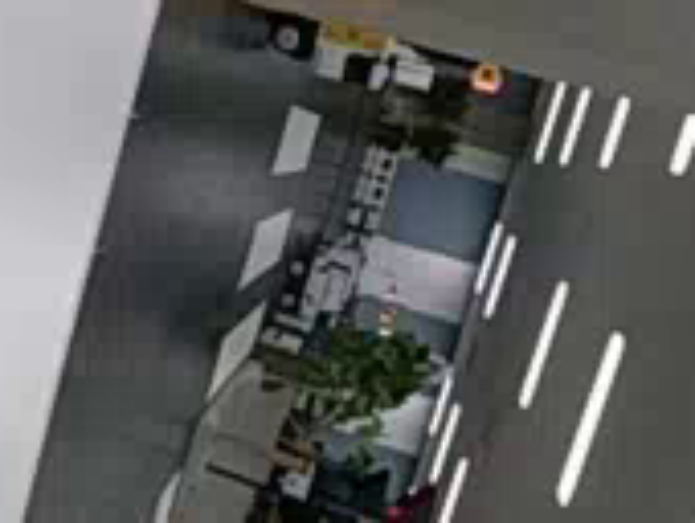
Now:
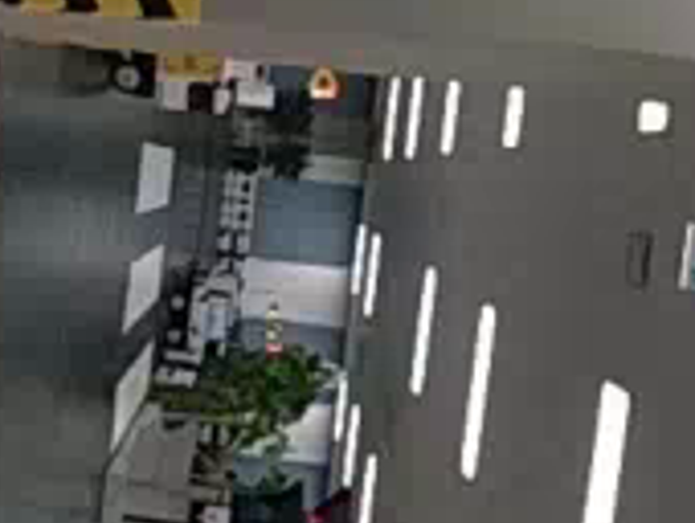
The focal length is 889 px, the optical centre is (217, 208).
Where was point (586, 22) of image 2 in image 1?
out of view
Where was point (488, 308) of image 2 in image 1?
[617, 337]
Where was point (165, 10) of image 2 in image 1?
out of view
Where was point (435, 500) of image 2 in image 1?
[522, 518]
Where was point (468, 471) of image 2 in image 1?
[562, 497]
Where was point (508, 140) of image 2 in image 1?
[675, 167]
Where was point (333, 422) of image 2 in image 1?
[430, 417]
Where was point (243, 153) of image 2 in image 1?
[389, 130]
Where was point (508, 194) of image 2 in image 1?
[665, 222]
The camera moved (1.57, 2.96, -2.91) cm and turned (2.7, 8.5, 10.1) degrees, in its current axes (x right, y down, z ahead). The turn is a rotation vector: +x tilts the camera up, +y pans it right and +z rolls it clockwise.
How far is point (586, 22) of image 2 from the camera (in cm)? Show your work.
Same point in image 1: out of view, so can't triangulate
Depth ≈ 202.9 cm
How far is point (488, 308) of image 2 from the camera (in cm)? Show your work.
Same point in image 1: (617, 337)
Lens distortion: small
Corrected for the turn = (617, 337) rotated by (-2.7, -8.5, -10.1) degrees = (489, 314)
Disparity in y = 314 − 308 = 6 px, too small to triangulate
Depth ≈ 646.0 cm
